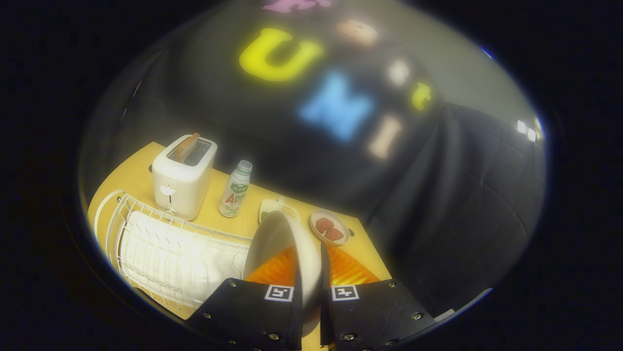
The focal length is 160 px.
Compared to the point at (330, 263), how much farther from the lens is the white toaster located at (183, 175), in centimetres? 13.2 cm
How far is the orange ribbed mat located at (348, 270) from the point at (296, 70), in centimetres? 75.4 cm
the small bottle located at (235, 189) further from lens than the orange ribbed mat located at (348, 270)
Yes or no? yes
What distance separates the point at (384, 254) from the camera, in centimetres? 96.5 cm
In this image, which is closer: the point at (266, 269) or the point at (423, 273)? the point at (266, 269)
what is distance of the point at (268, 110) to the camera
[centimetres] 58.4 cm
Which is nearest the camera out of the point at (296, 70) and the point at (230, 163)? the point at (296, 70)
